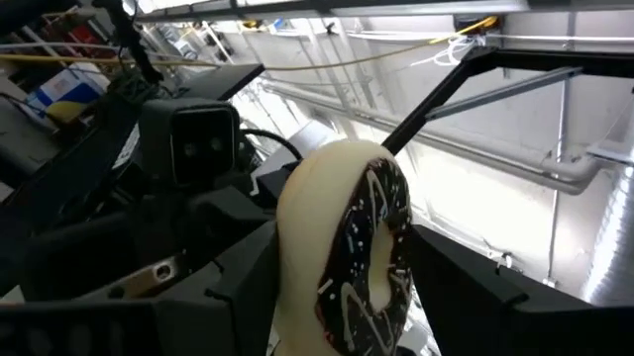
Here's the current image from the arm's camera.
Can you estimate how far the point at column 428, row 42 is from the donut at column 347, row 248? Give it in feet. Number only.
7.7
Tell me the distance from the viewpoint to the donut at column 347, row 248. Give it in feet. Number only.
0.3
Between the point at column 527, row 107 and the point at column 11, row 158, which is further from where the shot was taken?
point at column 527, row 107
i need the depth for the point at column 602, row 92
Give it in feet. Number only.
5.8
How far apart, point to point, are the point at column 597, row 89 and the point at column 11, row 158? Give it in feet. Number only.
8.2
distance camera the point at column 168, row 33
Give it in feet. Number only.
12.6
